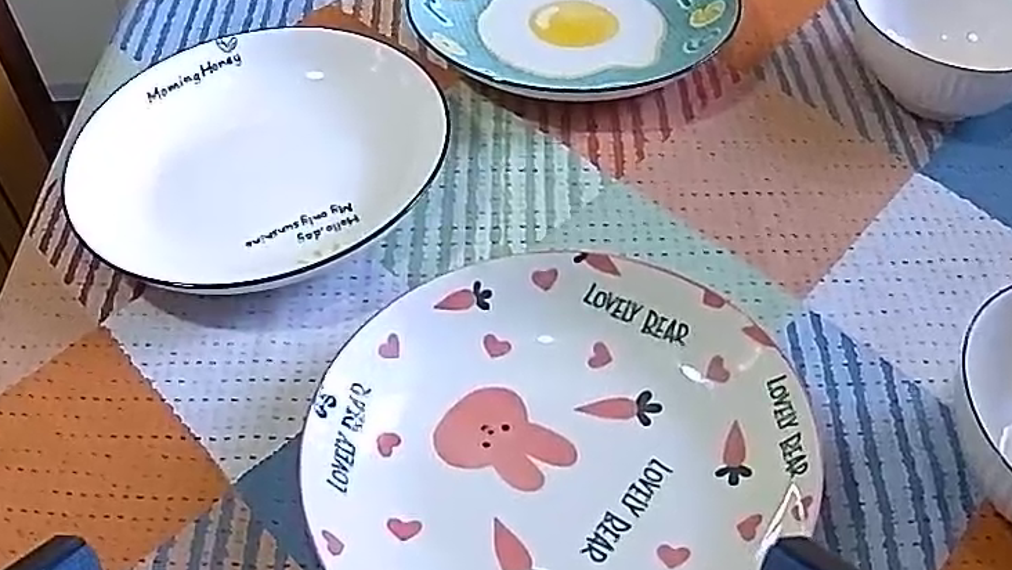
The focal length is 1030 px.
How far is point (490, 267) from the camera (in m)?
0.451
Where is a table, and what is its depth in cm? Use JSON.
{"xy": [1004, 172], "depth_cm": 50.7}
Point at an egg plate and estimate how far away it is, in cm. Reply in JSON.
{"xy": [575, 6], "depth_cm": 62.3}
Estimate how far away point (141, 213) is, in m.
0.527
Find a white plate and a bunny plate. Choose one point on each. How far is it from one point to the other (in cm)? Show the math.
White plate: at (257, 158), depth ≈ 55.4 cm
Bunny plate: at (561, 469), depth ≈ 40.8 cm
Offset in the image plane ≈ 20.5 cm
Depth offset = 55.4 − 40.8 = 14.6 cm
Total distance = √(offset in the image plane² + depth offset²) = √(20.5² + 14.6²) = 25.2 cm
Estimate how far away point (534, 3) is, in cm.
62.7
